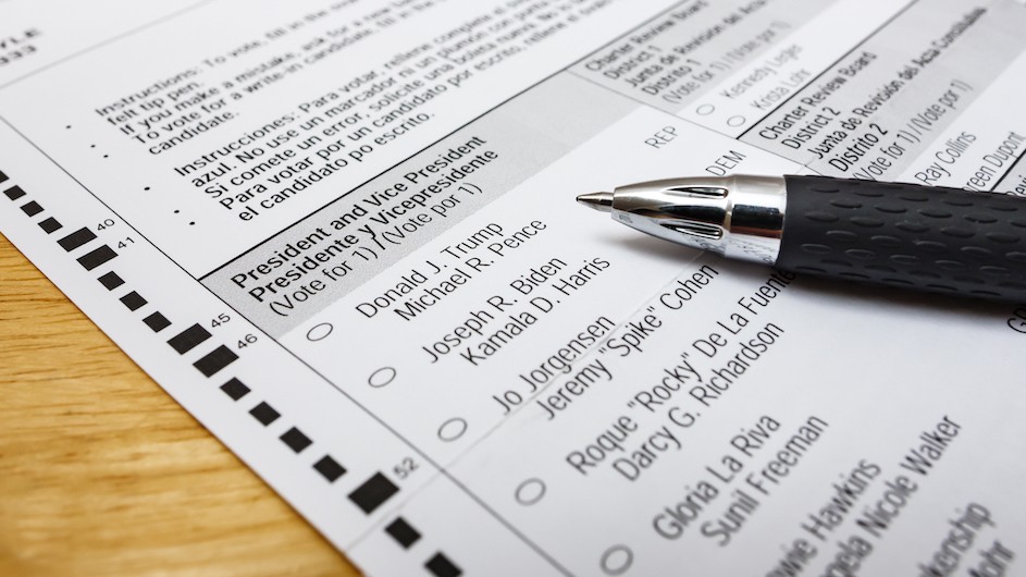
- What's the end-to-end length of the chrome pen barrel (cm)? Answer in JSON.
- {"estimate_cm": 2.0}
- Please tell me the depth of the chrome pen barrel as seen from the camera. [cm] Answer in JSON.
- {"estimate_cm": 13.0}
